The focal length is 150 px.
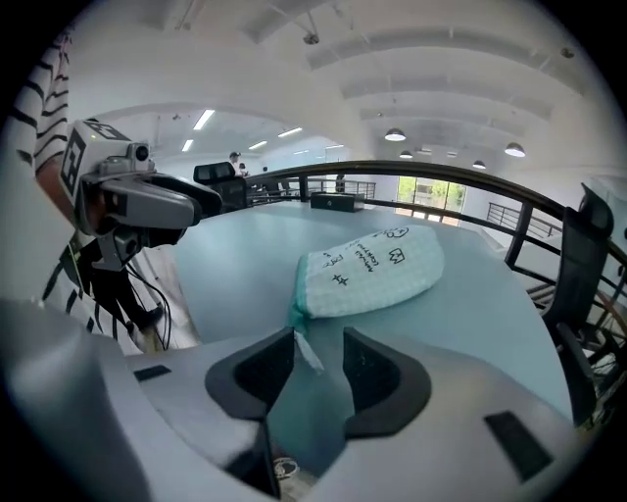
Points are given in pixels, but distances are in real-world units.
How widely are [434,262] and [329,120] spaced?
498.6 centimetres

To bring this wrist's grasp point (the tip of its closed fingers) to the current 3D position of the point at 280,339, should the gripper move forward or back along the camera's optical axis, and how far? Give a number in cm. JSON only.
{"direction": "back", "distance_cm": 2.6}

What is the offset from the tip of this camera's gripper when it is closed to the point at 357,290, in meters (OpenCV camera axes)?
(0.052, -0.014, 0.046)

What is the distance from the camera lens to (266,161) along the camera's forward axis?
517.9 cm

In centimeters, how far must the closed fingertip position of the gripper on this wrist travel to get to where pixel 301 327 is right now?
4.1

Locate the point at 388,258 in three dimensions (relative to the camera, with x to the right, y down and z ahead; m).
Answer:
(0.084, 0.005, 0.160)

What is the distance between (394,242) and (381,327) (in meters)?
0.100

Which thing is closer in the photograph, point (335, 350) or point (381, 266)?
point (335, 350)

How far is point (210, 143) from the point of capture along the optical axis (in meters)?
3.758

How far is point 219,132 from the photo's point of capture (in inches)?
139.72

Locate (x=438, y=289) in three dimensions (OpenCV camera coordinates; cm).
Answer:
(19.8, 5.7, 19.5)

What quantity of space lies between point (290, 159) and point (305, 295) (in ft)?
20.527

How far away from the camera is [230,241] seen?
1.283 ft

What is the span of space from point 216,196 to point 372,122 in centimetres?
636.7

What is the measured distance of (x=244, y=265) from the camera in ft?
0.903

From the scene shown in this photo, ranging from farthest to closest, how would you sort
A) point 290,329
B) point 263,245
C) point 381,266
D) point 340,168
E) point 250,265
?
1. point 340,168
2. point 263,245
3. point 250,265
4. point 381,266
5. point 290,329

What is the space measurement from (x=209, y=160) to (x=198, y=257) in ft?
20.731

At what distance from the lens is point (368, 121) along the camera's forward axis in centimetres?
402.1

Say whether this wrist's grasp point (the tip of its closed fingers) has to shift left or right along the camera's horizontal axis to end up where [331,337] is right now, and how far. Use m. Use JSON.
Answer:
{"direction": "right", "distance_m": 0.024}

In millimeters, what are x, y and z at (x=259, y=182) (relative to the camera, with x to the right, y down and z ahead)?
(-572, -729, 1377)

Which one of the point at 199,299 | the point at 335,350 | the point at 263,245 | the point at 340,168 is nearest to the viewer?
the point at 335,350

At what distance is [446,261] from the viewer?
0.887 ft

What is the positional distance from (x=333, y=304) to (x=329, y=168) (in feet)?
3.132

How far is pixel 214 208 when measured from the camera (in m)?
0.143

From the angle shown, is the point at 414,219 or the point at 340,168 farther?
the point at 340,168

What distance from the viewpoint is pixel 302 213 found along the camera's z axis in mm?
686

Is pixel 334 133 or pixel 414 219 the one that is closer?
pixel 414 219
